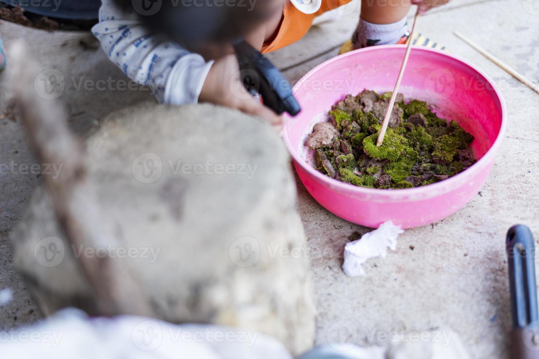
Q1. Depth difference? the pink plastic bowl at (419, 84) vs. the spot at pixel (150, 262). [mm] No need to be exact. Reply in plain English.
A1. Seen from the camera, the pink plastic bowl at (419, 84) lies further off than the spot at pixel (150, 262) by about 281mm.

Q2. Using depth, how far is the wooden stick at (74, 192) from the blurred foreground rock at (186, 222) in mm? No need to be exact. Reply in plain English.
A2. In the real scene, the wooden stick at (74, 192) and the blurred foreground rock at (186, 222) are separated by 80mm, point to point.

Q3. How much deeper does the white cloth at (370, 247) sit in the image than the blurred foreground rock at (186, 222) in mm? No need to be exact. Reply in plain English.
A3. Behind the blurred foreground rock at (186, 222), at a greater camera distance, sits the white cloth at (370, 247), by 164mm.

